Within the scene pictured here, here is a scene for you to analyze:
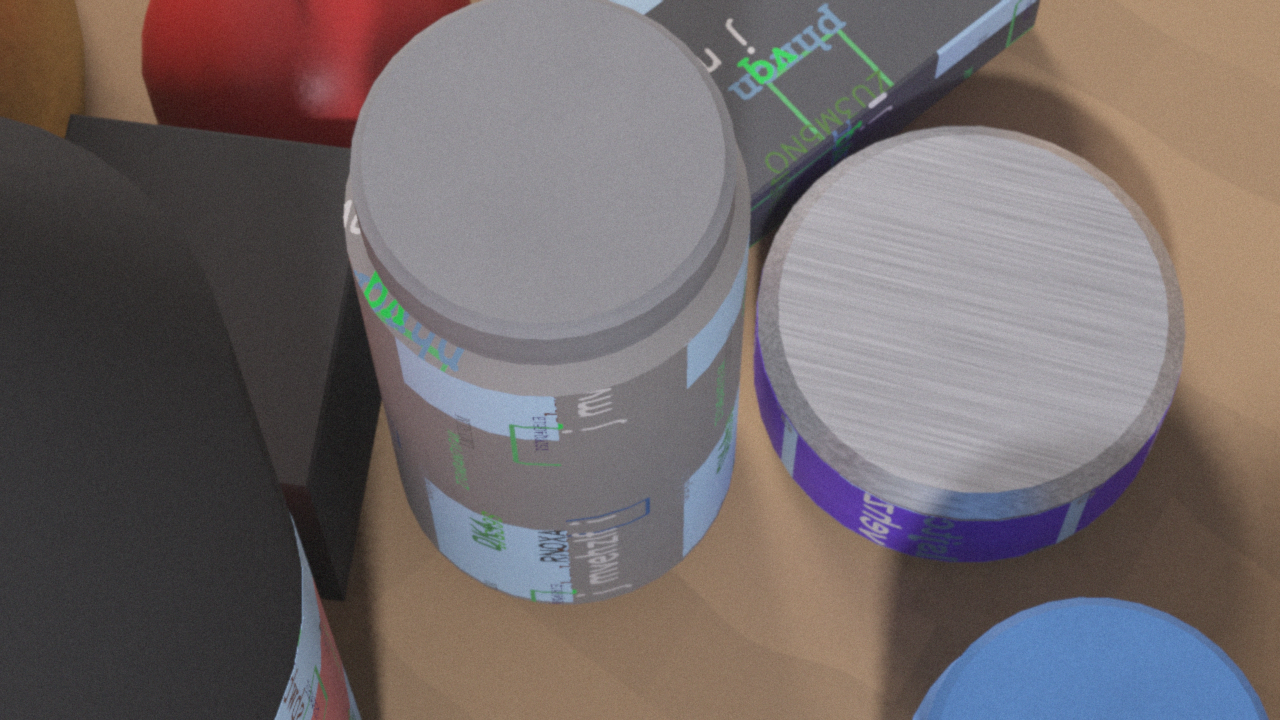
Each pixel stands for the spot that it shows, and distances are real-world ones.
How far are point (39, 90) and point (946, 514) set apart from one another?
0.656 feet

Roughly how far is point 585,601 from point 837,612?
2.02 inches

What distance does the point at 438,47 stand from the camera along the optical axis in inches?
19.73

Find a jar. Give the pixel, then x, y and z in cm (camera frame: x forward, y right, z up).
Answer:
(553, 291), at (48.4, -1.4, 1.1)

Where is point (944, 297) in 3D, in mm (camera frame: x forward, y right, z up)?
(597, 60, 12)

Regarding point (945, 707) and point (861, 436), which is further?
point (861, 436)

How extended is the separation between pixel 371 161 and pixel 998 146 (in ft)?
0.541

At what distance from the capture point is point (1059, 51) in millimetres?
657

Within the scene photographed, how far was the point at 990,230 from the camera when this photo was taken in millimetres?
603

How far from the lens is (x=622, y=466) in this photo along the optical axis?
21.12 inches

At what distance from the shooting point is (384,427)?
625 millimetres

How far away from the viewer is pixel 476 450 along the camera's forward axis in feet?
1.739

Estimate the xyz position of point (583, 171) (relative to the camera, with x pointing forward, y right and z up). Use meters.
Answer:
(0.492, -0.009, 0.031)

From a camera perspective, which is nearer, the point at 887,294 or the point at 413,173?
the point at 413,173

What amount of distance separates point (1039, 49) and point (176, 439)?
33.4cm

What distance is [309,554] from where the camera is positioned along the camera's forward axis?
0.584 metres

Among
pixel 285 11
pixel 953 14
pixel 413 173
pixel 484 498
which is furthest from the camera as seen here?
pixel 953 14

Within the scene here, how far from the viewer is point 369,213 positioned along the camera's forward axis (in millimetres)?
490
